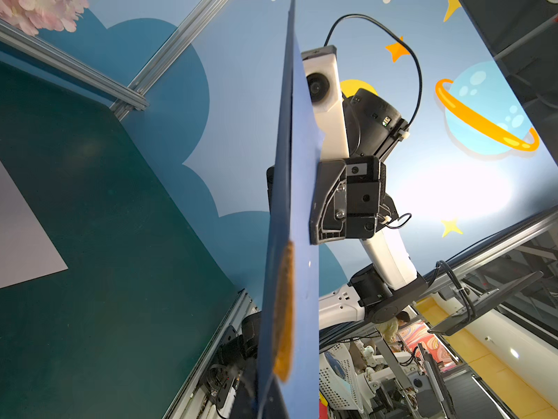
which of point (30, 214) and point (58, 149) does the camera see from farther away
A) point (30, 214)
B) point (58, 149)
B
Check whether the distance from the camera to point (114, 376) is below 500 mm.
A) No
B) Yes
B
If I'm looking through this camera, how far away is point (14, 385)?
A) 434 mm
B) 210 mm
B
